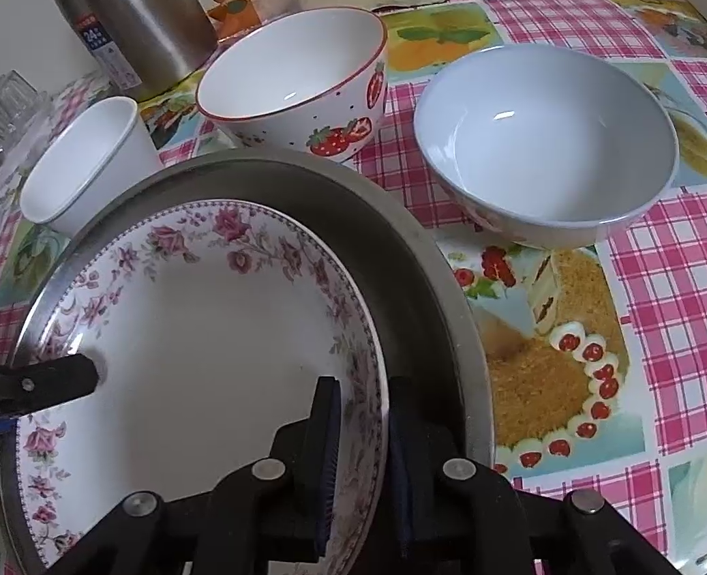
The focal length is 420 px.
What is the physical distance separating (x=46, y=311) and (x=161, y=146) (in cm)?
18.9

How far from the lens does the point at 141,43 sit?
31.3cm

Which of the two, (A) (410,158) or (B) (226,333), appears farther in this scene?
(A) (410,158)

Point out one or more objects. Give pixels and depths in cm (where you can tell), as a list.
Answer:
- strawberry bowl [294,78]: 25.9 cm
- white square bowl [83,167]
- pale blue bowl [547,140]: 18.6 cm
- wide steel pan [417,276]: 12.9 cm

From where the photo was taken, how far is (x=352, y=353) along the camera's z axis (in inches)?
5.19

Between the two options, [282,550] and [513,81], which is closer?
[282,550]

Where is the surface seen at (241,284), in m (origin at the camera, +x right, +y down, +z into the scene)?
(-0.047, -0.001, 0.169)

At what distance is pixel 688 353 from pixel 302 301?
16.7cm

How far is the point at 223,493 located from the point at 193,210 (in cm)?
13.0

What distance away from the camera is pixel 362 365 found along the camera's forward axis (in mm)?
125

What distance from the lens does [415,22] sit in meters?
0.293

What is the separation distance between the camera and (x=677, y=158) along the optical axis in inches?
4.78

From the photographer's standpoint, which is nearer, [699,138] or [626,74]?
[626,74]

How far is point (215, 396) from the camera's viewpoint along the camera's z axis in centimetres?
15.9

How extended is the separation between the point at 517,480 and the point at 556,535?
0.085m

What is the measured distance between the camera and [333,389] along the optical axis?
109mm

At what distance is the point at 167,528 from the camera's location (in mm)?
65

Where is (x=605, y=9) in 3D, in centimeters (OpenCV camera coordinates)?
(21.8, -24.0, 25.5)
